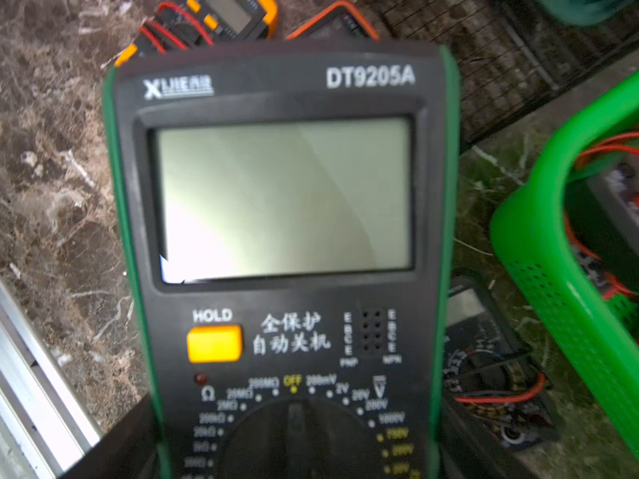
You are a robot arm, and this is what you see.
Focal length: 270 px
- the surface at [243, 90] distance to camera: 2.3 in
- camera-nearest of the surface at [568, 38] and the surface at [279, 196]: the surface at [279, 196]
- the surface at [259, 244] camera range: 2.5 in
